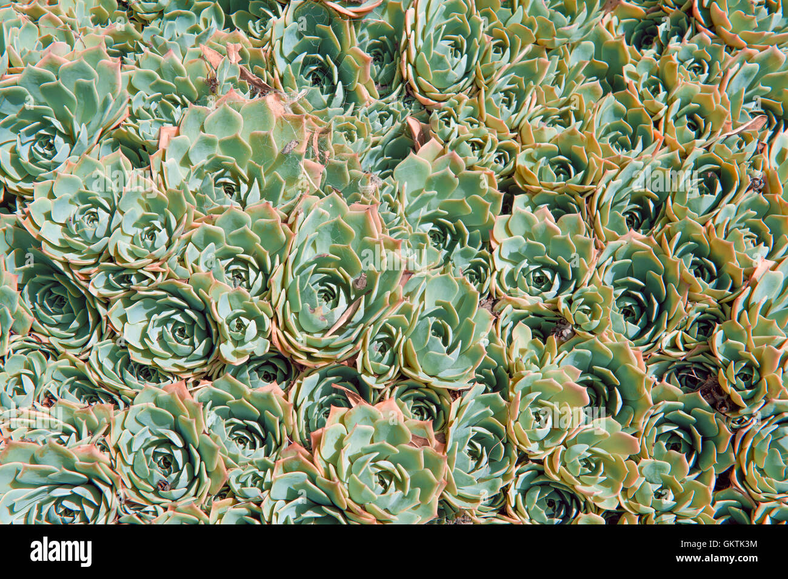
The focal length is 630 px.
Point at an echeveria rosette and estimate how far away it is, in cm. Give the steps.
Pixel: (333, 281)
Edges: (308, 365), (357, 204)
Span in the image = √((357 - 308)² + (365 - 204)²) = 168 px
Physical span ≈ 12.5 cm
Depth = focal length · physical span / span in the image = 630 · 12.5 / 168 = 46.9 cm
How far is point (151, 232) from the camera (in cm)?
48.3
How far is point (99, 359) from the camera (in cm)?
48.4
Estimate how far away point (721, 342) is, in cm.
51.6
